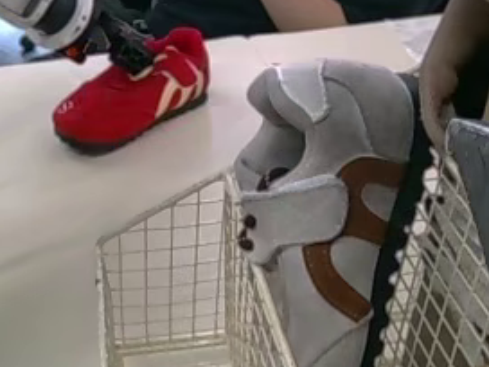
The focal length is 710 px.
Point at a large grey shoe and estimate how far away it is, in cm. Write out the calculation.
Pixel: (331, 170)
Opposite edges: (242, 237), (395, 265)
Size in the image = √((395 - 242)² + (265 - 237)²) = 156 px
Real size ≈ 6.0 cm
Distance = focal length · real size / size in the image = 710 · 6.0 / 156 = 27.3 cm
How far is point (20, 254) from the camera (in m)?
0.48
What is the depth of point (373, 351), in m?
0.27
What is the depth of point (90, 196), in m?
0.54
